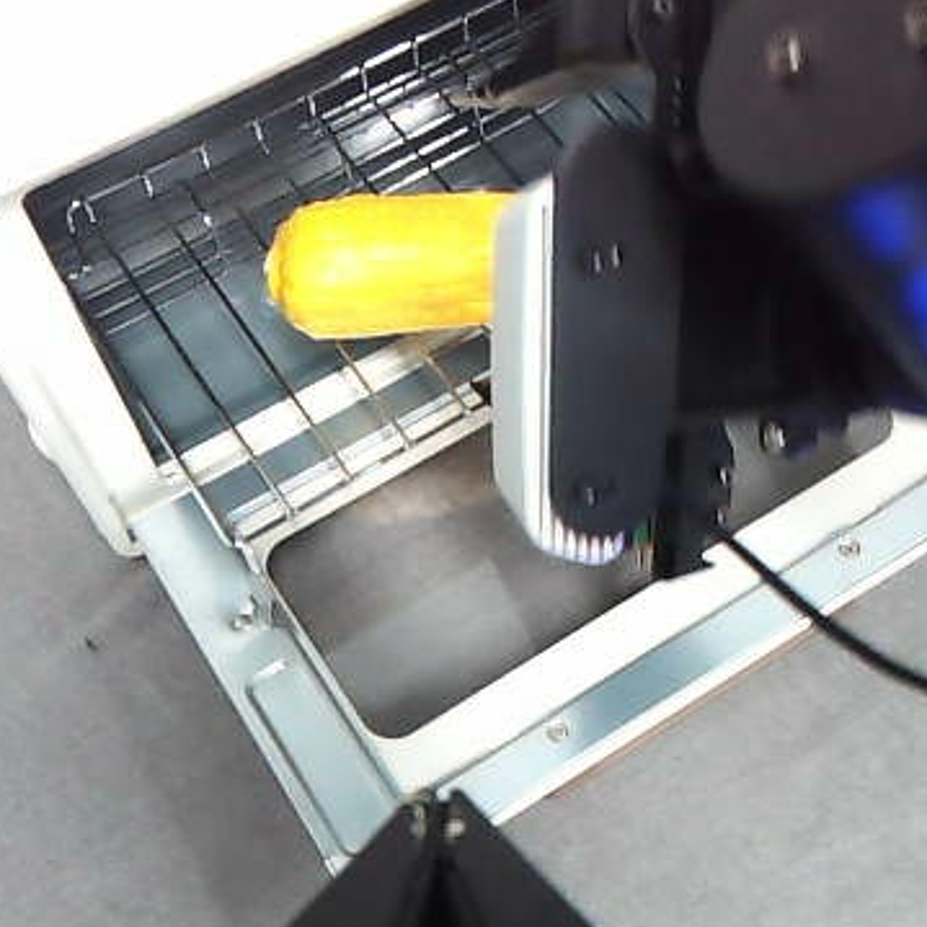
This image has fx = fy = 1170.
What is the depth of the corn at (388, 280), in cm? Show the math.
Actual size ~ 4.1 cm
Edge pixels: (387, 196), (390, 331)
Apparent size = sqrt((390 - 387)**2 + (331 - 196)**2) = 135 px
Distance from the camera = focal length * actual size / apparent size = 1170 * 4.1 / 135 = 35.5 cm
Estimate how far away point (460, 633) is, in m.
0.44
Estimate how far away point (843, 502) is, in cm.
40.3
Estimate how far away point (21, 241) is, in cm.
29.2
